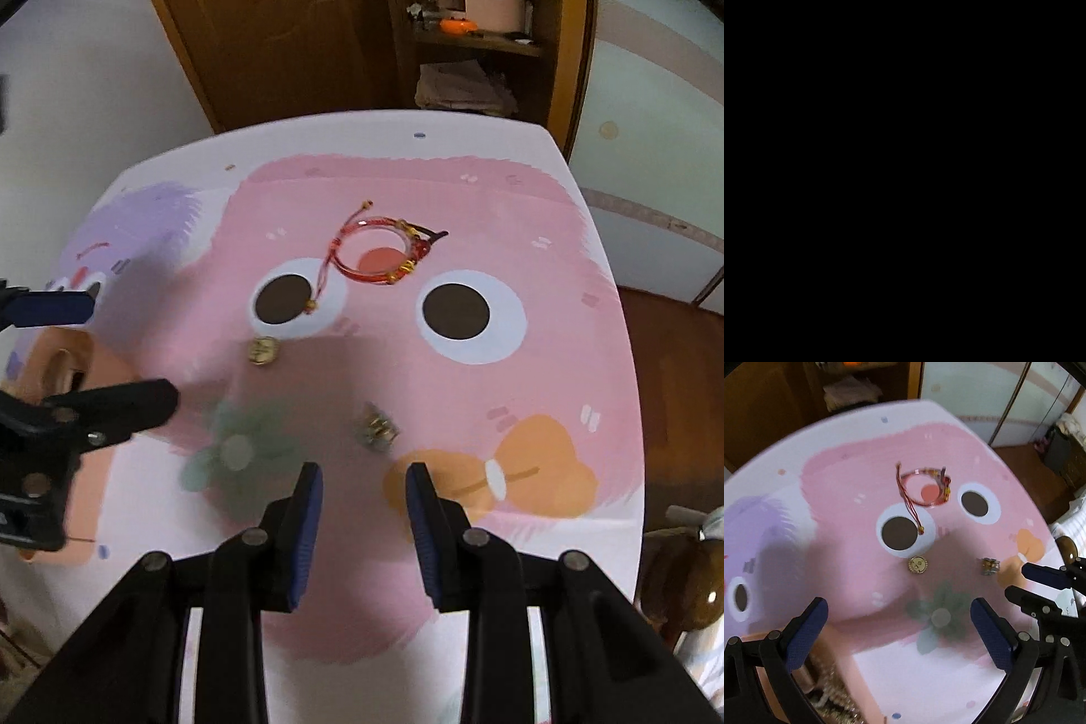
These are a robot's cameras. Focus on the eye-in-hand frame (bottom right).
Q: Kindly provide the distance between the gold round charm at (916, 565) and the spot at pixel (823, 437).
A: About 28.5 cm
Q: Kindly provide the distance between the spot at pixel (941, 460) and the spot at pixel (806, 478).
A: About 21.0 cm
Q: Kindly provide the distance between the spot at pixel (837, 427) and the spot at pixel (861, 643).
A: About 36.2 cm
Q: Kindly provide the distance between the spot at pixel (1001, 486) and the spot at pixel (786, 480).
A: About 34.5 cm
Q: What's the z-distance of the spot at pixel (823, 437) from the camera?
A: About 25.2 cm
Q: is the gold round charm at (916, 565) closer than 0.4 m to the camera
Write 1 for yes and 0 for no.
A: 1
